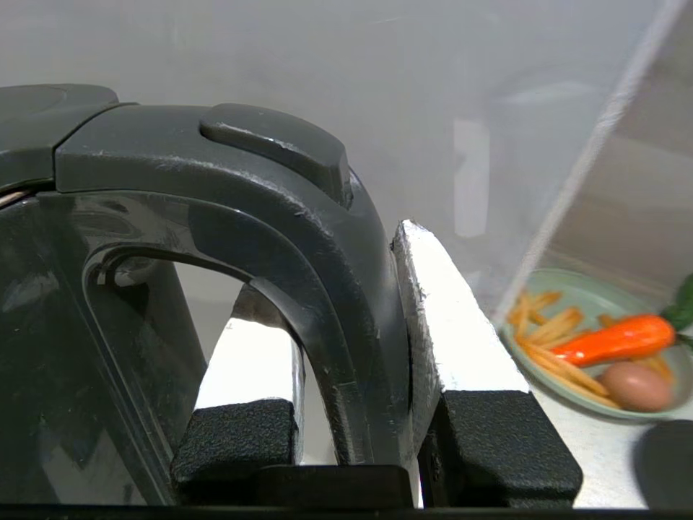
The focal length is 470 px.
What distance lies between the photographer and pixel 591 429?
1.452ft

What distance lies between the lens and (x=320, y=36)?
162 mm

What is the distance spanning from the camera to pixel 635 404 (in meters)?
0.45

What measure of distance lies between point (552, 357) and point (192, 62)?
1.391 feet

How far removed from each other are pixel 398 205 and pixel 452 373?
0.12m

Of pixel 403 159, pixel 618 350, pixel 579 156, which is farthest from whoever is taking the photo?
pixel 618 350

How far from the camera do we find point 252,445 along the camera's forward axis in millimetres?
68

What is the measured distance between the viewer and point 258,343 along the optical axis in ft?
0.28

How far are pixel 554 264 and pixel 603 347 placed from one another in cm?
13.8

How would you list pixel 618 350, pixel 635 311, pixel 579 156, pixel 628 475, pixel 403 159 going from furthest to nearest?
pixel 635 311 → pixel 618 350 → pixel 628 475 → pixel 403 159 → pixel 579 156

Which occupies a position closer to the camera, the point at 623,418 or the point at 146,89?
the point at 146,89

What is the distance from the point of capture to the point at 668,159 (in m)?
0.50

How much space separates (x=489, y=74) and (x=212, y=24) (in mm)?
106

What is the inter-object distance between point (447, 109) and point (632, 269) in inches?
20.23

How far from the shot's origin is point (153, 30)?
191 millimetres

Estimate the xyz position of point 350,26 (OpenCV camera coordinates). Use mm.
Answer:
(1, -77, 156)

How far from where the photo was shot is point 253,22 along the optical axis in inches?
6.68

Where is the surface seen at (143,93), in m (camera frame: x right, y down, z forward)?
(-0.096, -0.078, 0.212)

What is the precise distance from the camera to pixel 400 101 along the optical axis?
163mm

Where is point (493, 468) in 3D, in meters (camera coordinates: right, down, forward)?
(0.020, 0.028, 0.064)

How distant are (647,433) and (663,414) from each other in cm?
2.2

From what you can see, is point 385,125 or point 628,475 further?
point 628,475

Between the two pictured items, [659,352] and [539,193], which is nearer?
[539,193]
